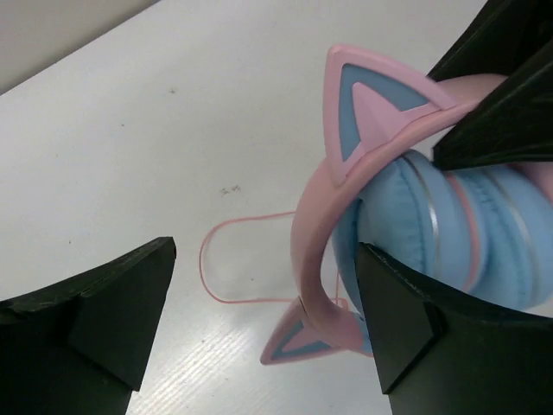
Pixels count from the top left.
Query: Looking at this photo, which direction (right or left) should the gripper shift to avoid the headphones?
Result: left
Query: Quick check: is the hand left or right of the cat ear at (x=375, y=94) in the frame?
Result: left
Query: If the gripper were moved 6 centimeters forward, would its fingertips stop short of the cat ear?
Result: nope
